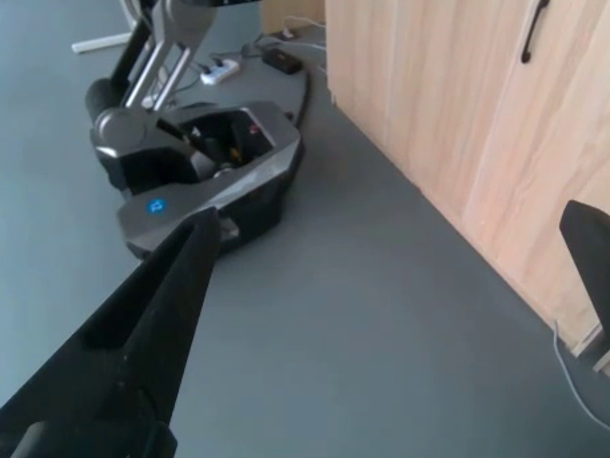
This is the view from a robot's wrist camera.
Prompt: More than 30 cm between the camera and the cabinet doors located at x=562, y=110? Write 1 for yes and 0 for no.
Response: 1

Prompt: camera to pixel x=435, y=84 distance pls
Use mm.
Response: I'd estimate 1030 mm.

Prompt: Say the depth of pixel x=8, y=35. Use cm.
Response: It's roughly 209.8 cm from the lens.

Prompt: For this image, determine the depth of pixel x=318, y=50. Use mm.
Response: Approximately 1748 mm.

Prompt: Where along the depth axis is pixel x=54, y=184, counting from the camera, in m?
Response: Pixel x=54, y=184 sits about 1.444 m away.

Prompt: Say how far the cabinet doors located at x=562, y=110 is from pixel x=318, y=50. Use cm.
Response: Roughly 117.7 cm.

